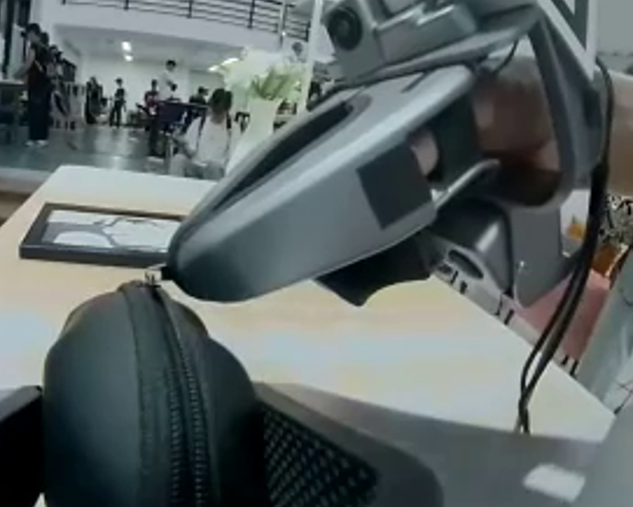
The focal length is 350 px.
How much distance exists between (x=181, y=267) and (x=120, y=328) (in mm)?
26

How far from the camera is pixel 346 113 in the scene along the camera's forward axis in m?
0.140

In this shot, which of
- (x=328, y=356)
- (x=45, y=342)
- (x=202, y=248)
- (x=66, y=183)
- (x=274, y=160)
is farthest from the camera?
(x=66, y=183)

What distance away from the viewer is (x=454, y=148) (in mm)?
115

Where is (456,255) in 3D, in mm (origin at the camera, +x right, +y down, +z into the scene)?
(60, 1, 162)

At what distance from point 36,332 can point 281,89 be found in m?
0.630

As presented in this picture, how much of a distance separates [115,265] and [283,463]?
0.289m

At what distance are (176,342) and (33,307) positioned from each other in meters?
0.205

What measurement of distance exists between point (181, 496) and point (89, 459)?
0.080ft

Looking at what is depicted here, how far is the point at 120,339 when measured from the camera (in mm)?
87

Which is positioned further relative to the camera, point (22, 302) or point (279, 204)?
point (22, 302)

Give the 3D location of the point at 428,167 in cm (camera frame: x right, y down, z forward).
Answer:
(3.5, -2.5, 11.4)

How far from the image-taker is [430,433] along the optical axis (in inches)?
3.37

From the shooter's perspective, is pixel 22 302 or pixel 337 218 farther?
pixel 22 302

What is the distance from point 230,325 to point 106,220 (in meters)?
0.228

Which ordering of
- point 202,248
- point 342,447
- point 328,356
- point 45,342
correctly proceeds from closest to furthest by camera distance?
point 342,447 → point 202,248 → point 45,342 → point 328,356

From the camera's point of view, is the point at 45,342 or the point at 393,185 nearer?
the point at 393,185

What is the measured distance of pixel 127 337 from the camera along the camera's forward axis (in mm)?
88

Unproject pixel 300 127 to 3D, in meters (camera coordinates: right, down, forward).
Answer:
(-0.005, -0.054, 0.152)

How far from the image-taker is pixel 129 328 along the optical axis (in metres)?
0.090

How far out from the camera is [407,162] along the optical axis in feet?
0.334

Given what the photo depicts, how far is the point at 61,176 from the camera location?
534mm

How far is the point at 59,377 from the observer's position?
3.06 inches
